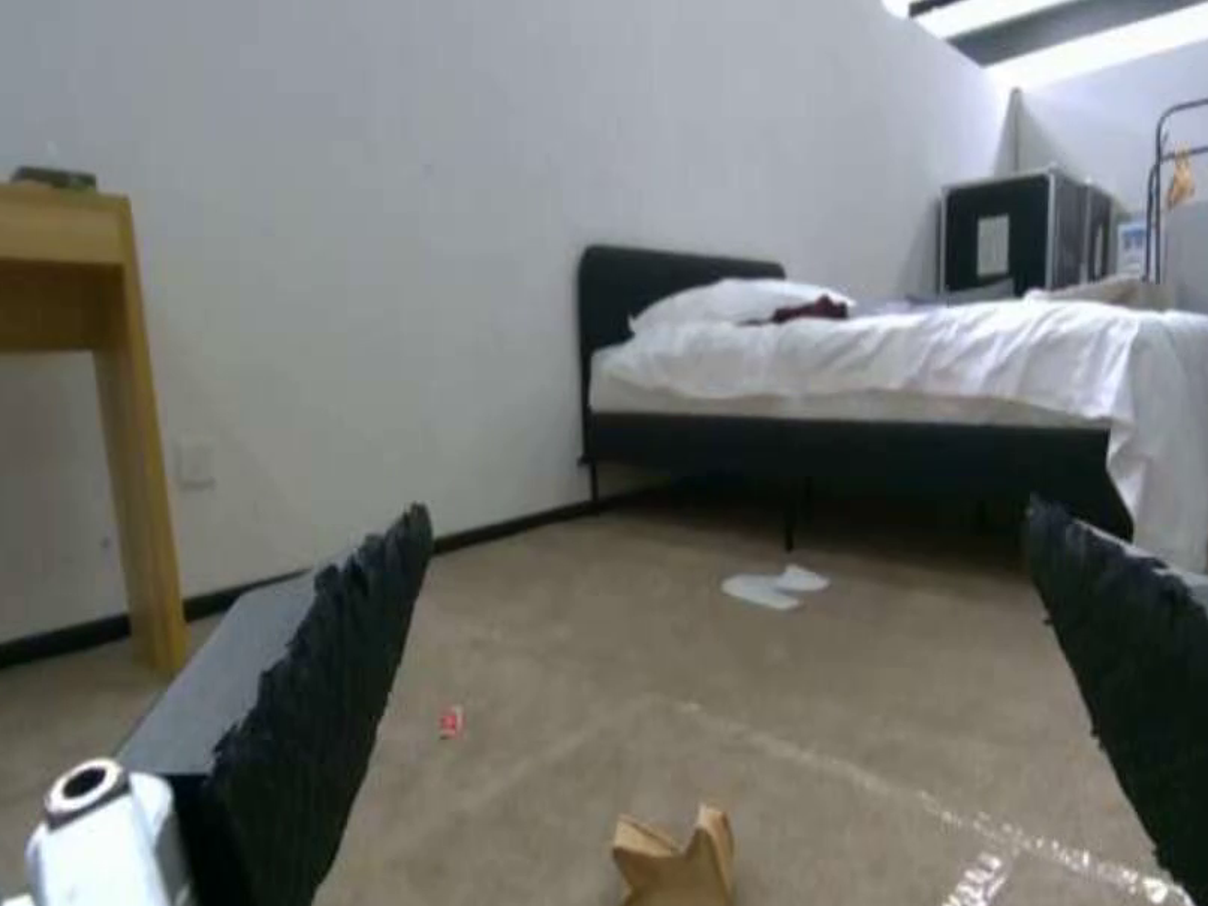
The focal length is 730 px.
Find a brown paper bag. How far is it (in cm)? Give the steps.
Position in the image: (680, 866)
Opposite edges: (617, 869), (733, 860)
Span in pixels = √((733 - 617)² + (869 - 860)²) = 116 px
Real span ≈ 14.2 cm
Distance from the camera = focal length · real span / span in pixels = 730 · 14.2 / 116 = 89.4 cm
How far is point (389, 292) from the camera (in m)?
2.381
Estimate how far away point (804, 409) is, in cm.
229.8
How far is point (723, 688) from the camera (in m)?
1.459
